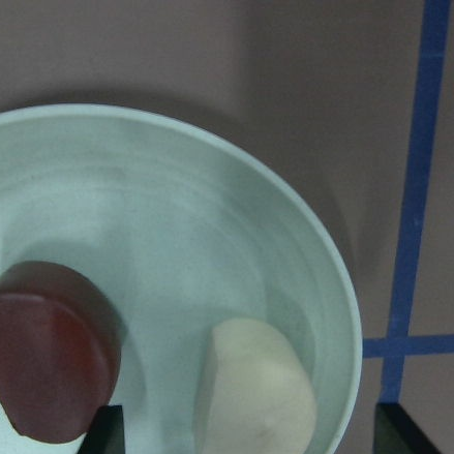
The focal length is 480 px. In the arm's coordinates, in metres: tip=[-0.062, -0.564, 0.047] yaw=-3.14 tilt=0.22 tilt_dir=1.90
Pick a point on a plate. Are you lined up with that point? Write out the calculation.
Plate: pixel (187, 232)
Where the gripper would land: (241, 401)
Gap right in the picture ≈ -0.017 m
Gap up in the picture ≈ 0.054 m
Picture right, in the arm's axes = (cos(yaw), sin(yaw)) = (cos(-3.14), sin(-3.14)) = (-1.000, -0.002)
Picture up, in the arm's axes = (-sin(yaw), cos(yaw)) = (0.002, -1.000)
Move = gap right · picture right + gap up · picture up = -0.017 · (-1.000, -0.002) + 0.054 · (0.002, -1.000) = (0.017, -0.054) m
Goal = tip + move = (-0.062, -0.564) + (0.017, -0.054) = (-0.045, -0.618) m
Distance to move = √(0.017² + (-0.054)²) = 0.057 m
Lined up (within 0.02 m)? 0.057 ≥ 0.02, so no
